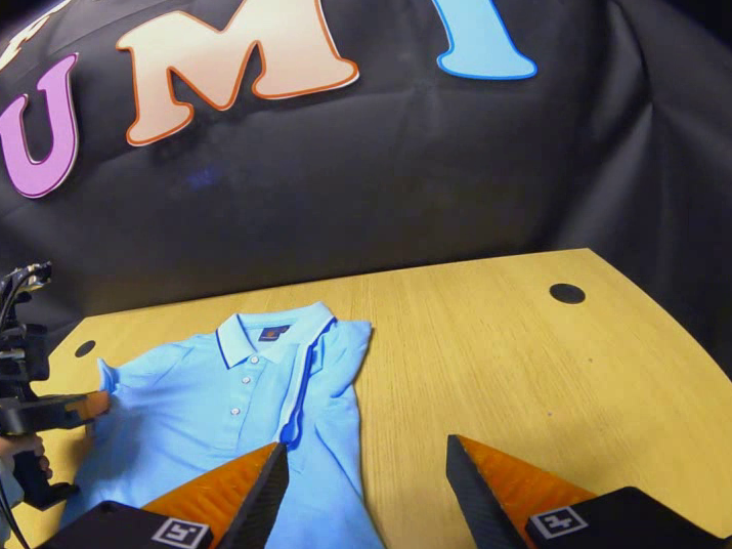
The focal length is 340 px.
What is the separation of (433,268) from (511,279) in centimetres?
12.7

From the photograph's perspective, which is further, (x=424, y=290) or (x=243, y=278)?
(x=243, y=278)

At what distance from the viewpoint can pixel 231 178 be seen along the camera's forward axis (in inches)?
17.17

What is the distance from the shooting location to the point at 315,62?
365 millimetres

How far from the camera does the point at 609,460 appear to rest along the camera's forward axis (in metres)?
0.173

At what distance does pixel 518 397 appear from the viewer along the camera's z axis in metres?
0.265

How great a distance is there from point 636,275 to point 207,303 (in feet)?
3.085

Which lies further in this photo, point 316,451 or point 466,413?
point 466,413

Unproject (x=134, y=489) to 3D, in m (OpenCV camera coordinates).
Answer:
(-0.228, 0.227, 0.188)

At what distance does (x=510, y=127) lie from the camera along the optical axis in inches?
17.09

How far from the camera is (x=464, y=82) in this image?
0.394 meters

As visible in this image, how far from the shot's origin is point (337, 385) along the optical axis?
0.994 ft

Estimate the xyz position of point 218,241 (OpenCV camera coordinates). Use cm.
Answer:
(-23.5, -6.5, 48.6)

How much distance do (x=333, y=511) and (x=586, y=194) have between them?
68.3 cm

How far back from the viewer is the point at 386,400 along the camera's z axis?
0.290 m

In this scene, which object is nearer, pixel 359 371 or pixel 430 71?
pixel 359 371

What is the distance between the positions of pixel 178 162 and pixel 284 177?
6.68 inches

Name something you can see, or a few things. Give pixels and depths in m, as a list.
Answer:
- shirt (218, 412): 0.290 m
